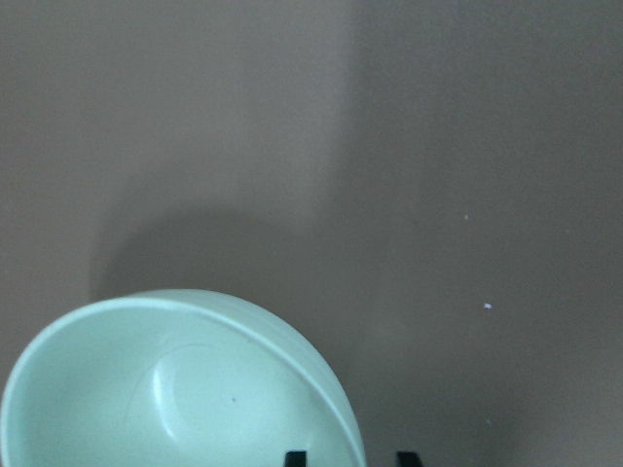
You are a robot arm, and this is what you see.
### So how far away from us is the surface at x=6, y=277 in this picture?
roughly 8.7 inches

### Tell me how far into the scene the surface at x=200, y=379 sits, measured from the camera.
roughly 7.8 inches

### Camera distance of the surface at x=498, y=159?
roughly 6.5 inches

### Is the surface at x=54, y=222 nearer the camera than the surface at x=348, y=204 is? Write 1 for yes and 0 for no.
0

